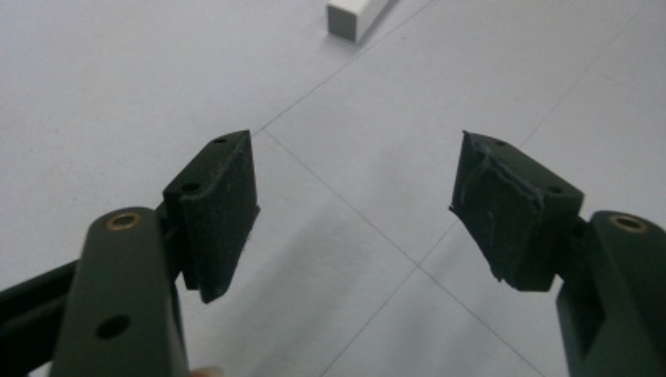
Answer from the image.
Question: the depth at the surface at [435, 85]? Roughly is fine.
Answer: ~17 cm

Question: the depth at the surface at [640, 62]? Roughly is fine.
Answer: ~18 cm

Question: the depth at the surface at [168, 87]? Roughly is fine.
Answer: ~17 cm

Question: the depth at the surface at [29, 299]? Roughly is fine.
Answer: ~6 cm

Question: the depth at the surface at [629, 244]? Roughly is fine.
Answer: ~6 cm

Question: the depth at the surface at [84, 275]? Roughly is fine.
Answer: ~6 cm

